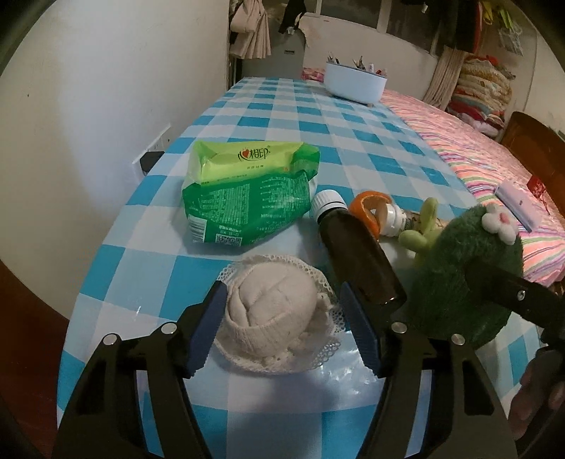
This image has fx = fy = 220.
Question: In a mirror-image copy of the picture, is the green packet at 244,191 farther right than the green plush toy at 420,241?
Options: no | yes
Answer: yes

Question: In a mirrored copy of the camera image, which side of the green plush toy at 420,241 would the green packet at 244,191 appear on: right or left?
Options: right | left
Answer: right

